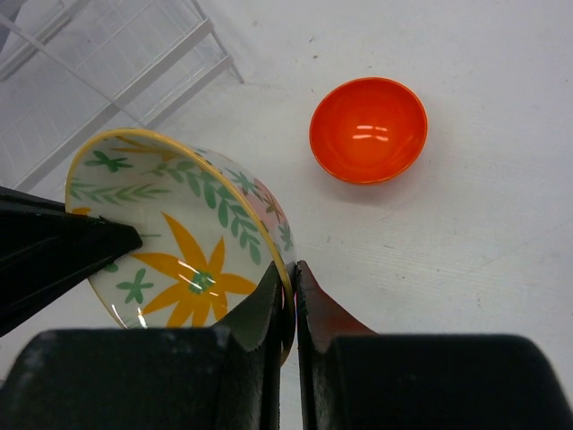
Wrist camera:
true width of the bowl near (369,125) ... 110 mm
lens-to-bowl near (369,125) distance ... 365 mm
